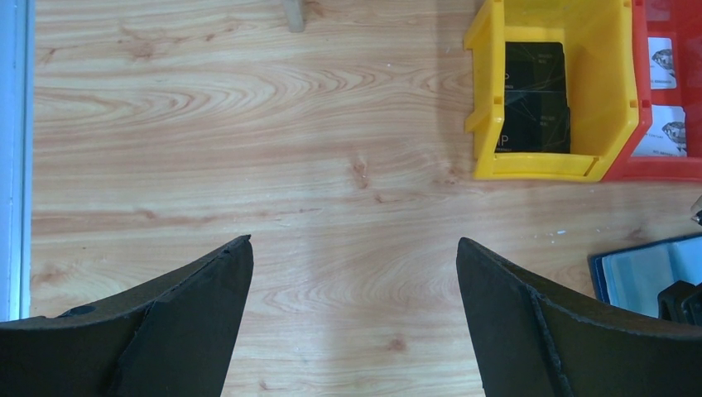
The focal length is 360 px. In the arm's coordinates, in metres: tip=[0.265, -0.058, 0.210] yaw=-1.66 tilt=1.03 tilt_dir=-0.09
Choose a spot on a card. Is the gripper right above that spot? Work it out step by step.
Card: pixel (664, 78)
Going straight down, the gripper lands at: (352, 249)
Gap right in the image ≈ 0.322 m
Gap up in the image ≈ 0.181 m
Image right, in the arm's axes = (cos(yaw), sin(yaw)) = (cos(-1.66), sin(-1.66)) = (-0.089, -0.996)
Image up, in the arm's axes = (-sin(yaw), cos(yaw)) = (0.996, -0.089)
Move = gap right · image right + gap up · image up = 0.322 · (-0.089, -0.996) + 0.181 · (0.996, -0.089) = (0.152, -0.337) m
Goal = tip + move = (0.265, -0.058) + (0.152, -0.337) = (0.417, -0.395) m
Length of the move = √(0.152² + (-0.337)²) = 0.370 m
Lined up (within 0.02 m)? 0.370 ≥ 0.02, so no
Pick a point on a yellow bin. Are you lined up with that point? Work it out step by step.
Yellow bin: pixel (586, 24)
Going straight down, the gripper lands at: (352, 249)
Gap right in the image ≈ 0.220 m
Gap up in the image ≈ 0.218 m
Image right, in the arm's axes = (cos(yaw), sin(yaw)) = (cos(-1.66), sin(-1.66)) = (-0.089, -0.996)
Image up, in the arm's axes = (-sin(yaw), cos(yaw)) = (0.996, -0.089)
Move = gap right · image right + gap up · image up = 0.220 · (-0.089, -0.996) + 0.218 · (0.996, -0.089) = (0.198, -0.239) m
Goal = tip + move = (0.265, -0.058) + (0.198, -0.239) = (0.463, -0.297) m
Length of the move = √(0.198² + (-0.239)²) = 0.310 m
Lined up (within 0.02 m)? 0.310 ≥ 0.02, so no
